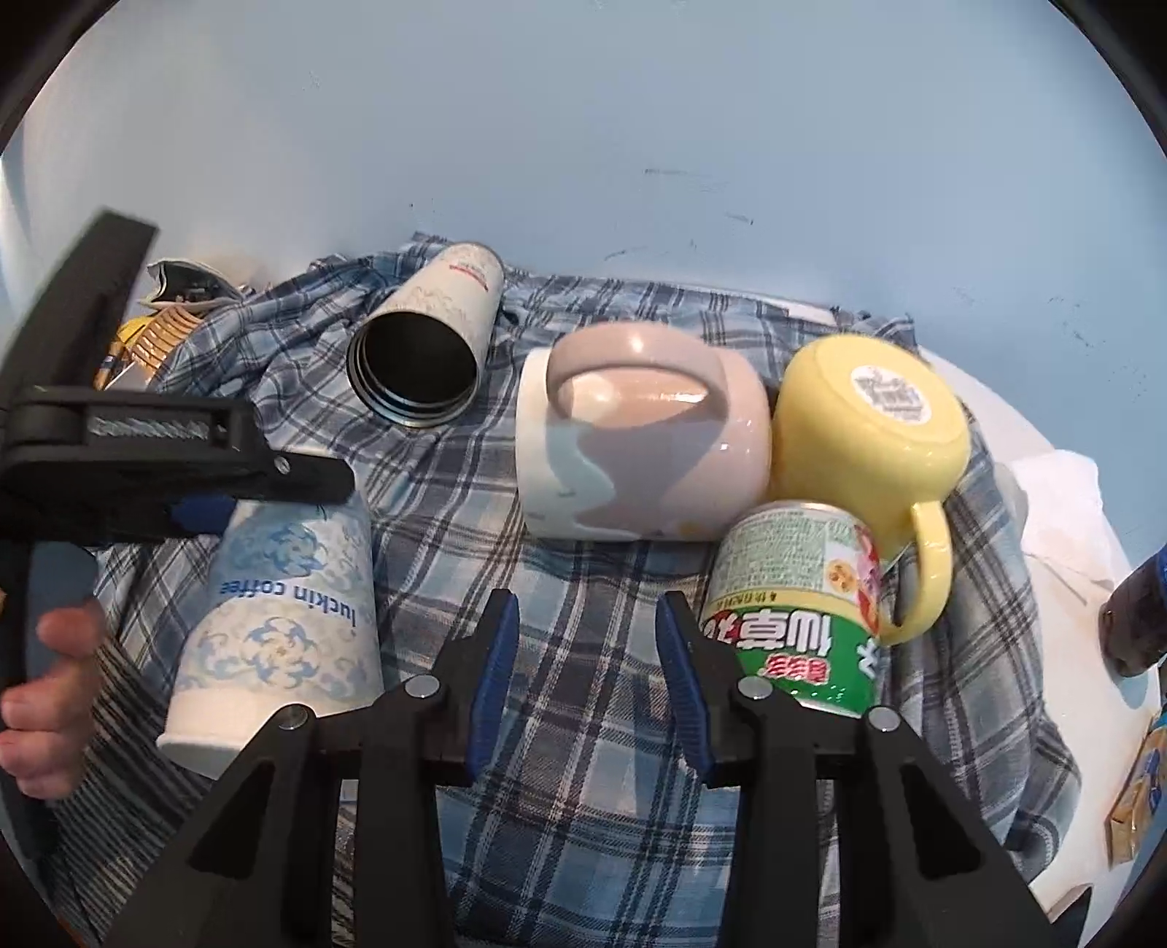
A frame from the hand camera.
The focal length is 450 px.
Query: Looking through the back of a transparency of this image, is the cup on the right or left of the yellow mug?
Result: Right.
Query: Sorting the yellow mug and the cup by pixel x in descending order, which comes first, the cup or the yellow mug?
Result: The yellow mug.
